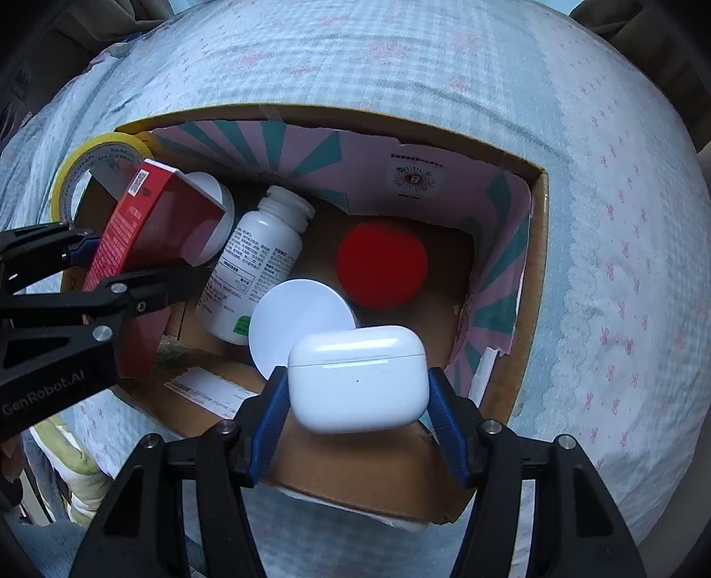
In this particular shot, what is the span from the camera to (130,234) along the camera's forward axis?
0.08 m

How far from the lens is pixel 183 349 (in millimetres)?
175

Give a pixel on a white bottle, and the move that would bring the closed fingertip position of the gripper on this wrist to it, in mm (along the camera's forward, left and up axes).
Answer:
[253,267], offset (28, 63, 59)

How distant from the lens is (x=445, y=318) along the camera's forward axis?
181 millimetres

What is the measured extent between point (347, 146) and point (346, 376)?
10.4cm

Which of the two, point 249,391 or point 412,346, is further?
point 249,391

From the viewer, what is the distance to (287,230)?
6.50 inches

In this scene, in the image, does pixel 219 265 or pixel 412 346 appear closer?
pixel 412 346

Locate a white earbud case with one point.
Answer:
(358, 374)

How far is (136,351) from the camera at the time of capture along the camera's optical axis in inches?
4.20

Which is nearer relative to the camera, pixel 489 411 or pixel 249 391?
pixel 489 411

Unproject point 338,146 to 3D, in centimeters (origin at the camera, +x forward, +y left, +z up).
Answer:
(11.8, 0.9, 7.7)

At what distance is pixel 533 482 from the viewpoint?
6.50 inches

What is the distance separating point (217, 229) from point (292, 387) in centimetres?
11.7

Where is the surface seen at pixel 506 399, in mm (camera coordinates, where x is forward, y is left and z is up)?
(88, -58, -36)

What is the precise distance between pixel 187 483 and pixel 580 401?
0.39 meters

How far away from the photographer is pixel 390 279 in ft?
0.48

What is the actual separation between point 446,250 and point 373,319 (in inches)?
2.77

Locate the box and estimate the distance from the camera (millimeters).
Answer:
[540,249], 88 millimeters

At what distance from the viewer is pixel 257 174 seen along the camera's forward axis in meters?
0.18

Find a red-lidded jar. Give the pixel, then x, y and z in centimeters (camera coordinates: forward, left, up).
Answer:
[382, 265], at (14.8, -1.5, 2.2)
